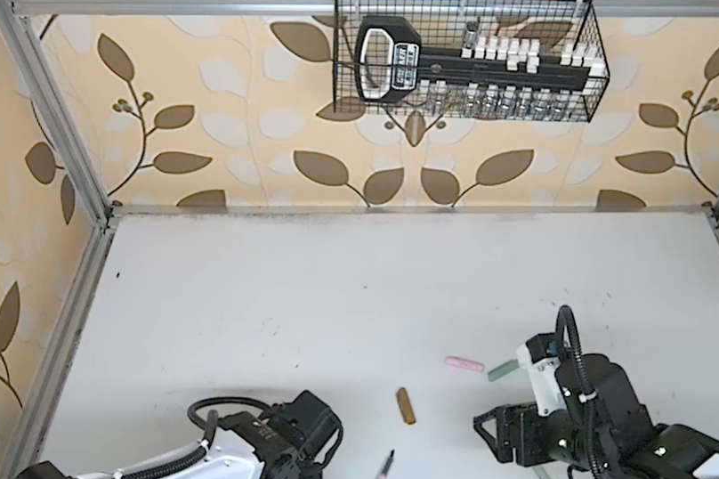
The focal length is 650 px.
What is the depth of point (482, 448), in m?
0.79
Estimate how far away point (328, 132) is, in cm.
112.2
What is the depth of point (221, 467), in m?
0.58
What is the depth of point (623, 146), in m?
1.13
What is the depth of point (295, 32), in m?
0.98
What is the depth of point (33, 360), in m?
1.07
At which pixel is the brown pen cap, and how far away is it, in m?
(407, 411), 0.961 m
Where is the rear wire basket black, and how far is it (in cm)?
(415, 41), 82.8 cm
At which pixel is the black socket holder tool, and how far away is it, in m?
(480, 77), 0.855 m
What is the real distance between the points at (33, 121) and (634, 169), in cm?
103.6
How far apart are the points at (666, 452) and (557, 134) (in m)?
0.67
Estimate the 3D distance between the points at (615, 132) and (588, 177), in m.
0.10
